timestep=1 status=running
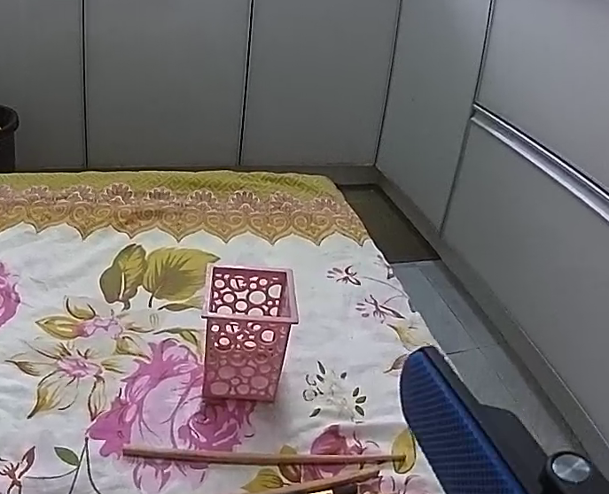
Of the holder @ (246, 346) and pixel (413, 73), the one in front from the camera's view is the holder @ (246, 346).
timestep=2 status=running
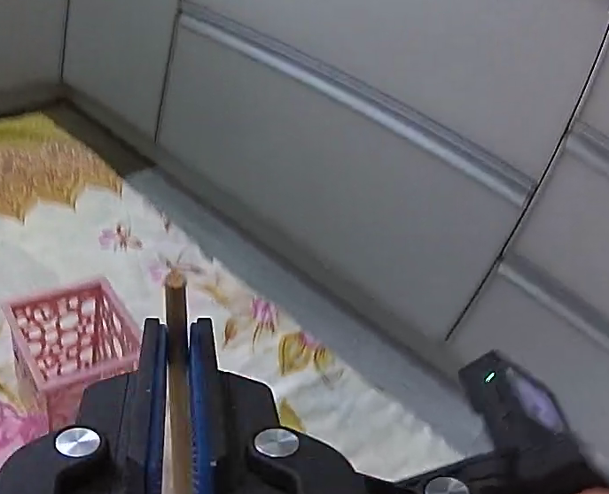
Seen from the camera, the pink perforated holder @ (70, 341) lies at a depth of 36.3 centimetres.
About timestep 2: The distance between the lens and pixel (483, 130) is 74.7 centimetres.
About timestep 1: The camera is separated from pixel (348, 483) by 42.2 centimetres.
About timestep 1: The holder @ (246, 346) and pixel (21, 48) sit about 103.2 centimetres from each other.
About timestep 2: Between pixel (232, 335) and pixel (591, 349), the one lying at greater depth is pixel (591, 349).
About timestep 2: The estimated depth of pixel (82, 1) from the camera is 112.1 centimetres.
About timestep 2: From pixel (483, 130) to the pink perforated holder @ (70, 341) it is 61.9 centimetres.
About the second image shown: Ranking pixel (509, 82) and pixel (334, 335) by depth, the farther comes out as pixel (334, 335).
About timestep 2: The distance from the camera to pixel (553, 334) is 78.8 centimetres.
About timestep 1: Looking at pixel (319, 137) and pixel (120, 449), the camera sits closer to pixel (120, 449).
